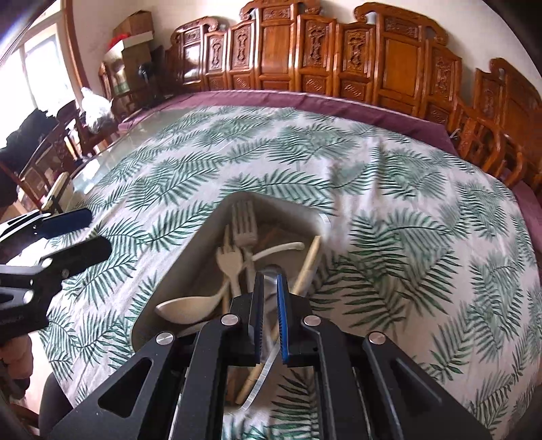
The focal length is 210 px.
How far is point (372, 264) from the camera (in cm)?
22.1
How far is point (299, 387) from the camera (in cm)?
15.0
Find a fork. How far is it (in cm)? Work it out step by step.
Location: (228, 257)
Endpoints: (220, 269), (242, 259)
Size in the image = sqrt((242 - 220)^2 + (269 - 259)^2) = 24 px
Real size ≈ 2.5 cm
Distance = focal length * real size / size in the image = 210 * 2.5 / 24 = 21.9 cm
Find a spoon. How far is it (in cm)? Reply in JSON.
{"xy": [187, 309], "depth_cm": 16.5}
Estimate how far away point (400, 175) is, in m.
0.318
